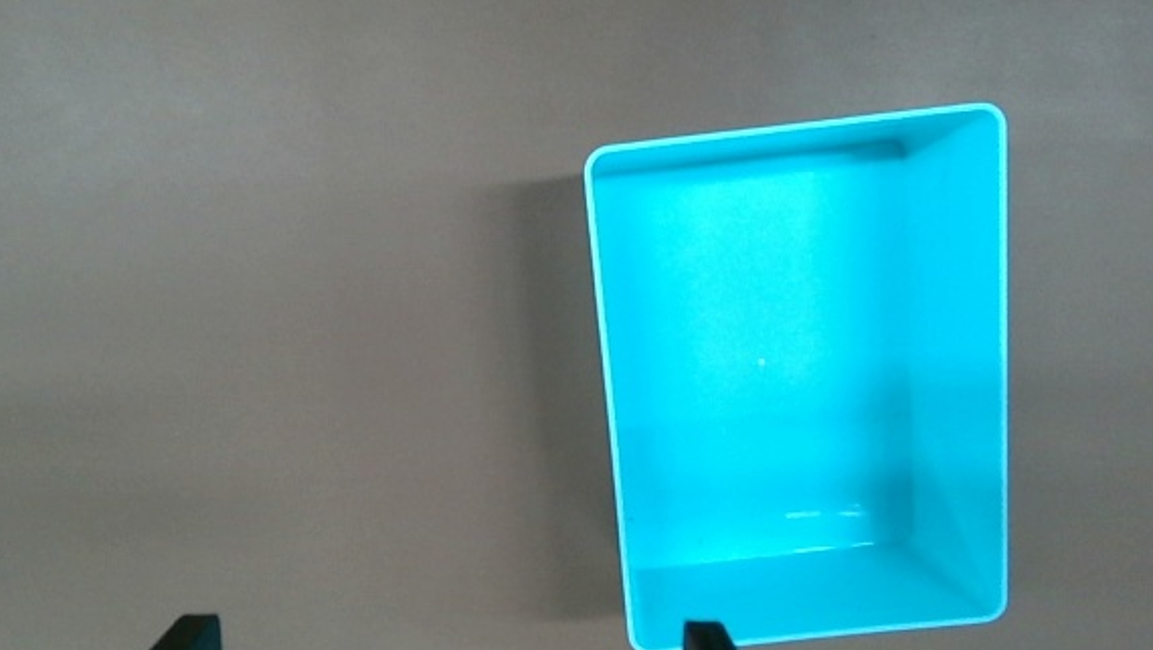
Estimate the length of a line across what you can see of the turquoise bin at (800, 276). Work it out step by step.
Physical size ≈ 25.1 cm
Edges: (607, 399), (1006, 361)
Size in pixels = √((1006 − 607)² + (399 − 361)²) = 401 px
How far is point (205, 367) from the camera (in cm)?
57.0
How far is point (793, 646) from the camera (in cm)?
59.5
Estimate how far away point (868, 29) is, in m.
0.521
